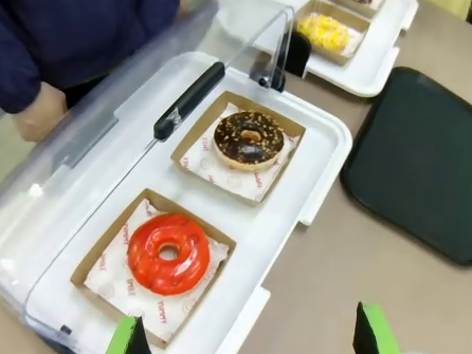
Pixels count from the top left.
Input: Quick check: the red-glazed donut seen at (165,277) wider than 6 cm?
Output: yes
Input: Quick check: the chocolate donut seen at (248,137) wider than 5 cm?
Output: yes
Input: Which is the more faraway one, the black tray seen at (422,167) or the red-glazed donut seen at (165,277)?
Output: the black tray
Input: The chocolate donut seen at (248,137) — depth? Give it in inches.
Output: 19.9 in
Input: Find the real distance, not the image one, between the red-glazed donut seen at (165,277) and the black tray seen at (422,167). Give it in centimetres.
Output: 42.1 cm
